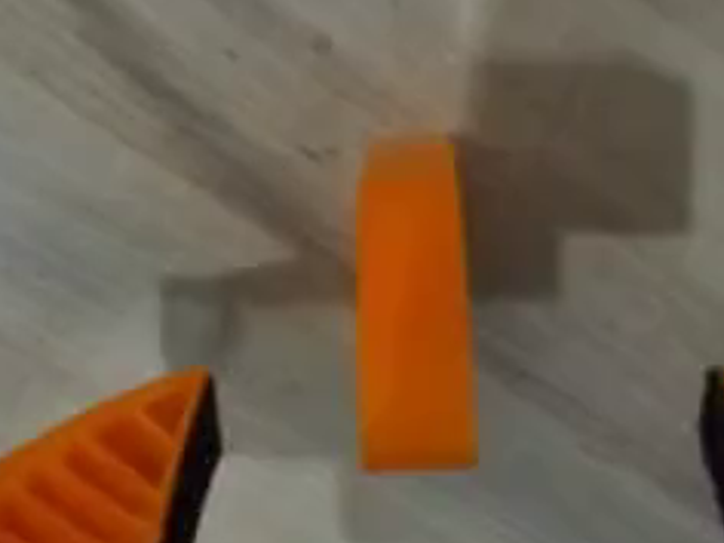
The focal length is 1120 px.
Q1. From the viewpoint of this shot, is pixel x=406, y=424 under 9 centimeters away?
A1. No

Q2. Estimate the true distance between pixel x=581, y=455 and pixel x=477, y=23. In centimetres, please.
A2. 10.9

Q3. distance camera pixel x=477, y=23
In centimetres, please.
A3. 25.1

